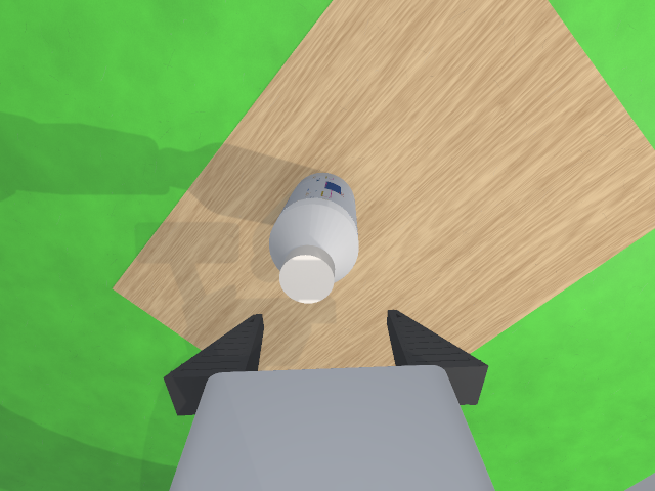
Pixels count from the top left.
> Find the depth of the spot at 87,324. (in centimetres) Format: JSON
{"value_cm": 38.6}
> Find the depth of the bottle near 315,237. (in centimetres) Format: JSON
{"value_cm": 19.6}
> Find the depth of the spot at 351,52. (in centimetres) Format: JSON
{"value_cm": 26.3}
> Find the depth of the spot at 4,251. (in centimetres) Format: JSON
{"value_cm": 35.3}
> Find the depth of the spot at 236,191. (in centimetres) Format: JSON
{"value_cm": 31.3}
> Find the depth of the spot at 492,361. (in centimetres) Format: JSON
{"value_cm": 37.8}
